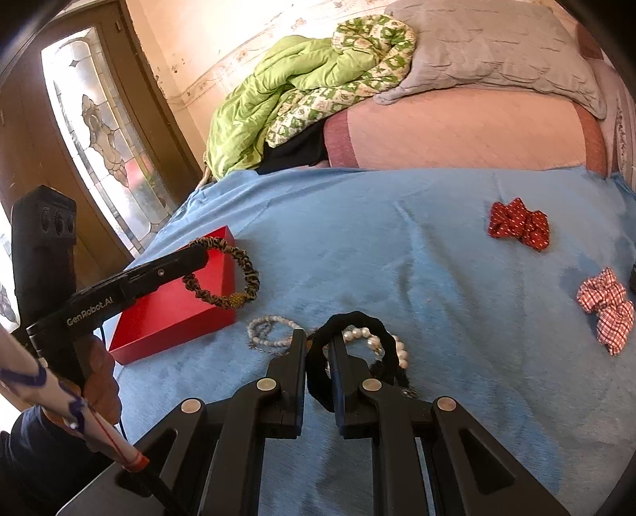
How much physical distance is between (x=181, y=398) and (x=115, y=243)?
1.02 meters

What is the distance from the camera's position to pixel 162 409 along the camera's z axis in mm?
216

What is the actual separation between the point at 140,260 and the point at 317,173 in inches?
21.85

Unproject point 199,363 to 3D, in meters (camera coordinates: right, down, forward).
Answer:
(-0.138, 0.109, 0.259)

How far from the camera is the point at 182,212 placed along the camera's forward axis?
79.1 cm

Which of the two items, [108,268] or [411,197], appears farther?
[108,268]

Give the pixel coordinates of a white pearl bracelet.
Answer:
(378,341)

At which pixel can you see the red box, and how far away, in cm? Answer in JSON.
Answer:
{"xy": [175, 306], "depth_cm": 36.5}

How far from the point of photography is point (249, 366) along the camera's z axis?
0.770ft

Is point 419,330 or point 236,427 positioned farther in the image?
point 419,330

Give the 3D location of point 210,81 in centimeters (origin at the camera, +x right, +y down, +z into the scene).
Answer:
(-50.6, -94.0, 83.0)

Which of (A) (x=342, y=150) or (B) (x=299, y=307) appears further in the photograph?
(A) (x=342, y=150)

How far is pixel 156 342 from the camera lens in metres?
0.28

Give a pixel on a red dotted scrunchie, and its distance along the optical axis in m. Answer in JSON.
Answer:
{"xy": [519, 224], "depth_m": 0.209}

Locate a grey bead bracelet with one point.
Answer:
[266,332]

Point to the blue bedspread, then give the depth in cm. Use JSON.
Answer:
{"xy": [398, 238], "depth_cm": 31.4}

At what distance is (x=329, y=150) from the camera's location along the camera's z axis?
2.058 ft

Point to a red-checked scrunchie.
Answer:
(606, 310)

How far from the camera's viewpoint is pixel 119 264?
86.2 cm

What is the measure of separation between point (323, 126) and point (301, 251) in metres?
0.46

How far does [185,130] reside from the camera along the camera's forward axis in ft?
3.41

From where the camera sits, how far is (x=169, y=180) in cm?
105.0

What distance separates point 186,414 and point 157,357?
0.31 meters
